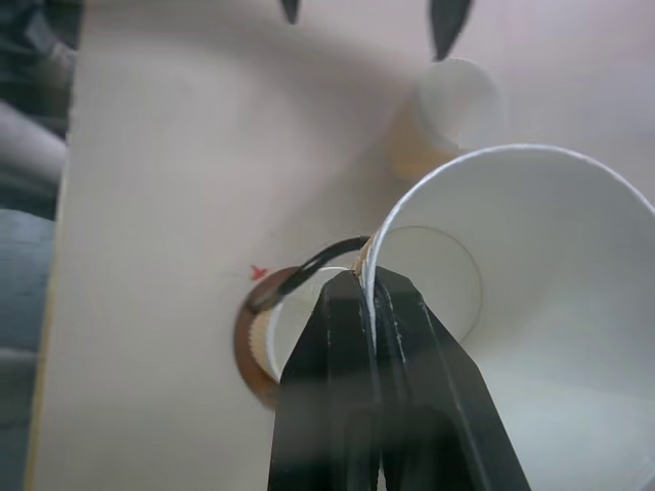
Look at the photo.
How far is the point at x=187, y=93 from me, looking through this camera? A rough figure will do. 31 centimetres
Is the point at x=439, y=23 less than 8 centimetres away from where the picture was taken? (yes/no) no
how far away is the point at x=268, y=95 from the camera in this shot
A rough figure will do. 33 centimetres
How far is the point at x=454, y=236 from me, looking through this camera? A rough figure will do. 14 centimetres
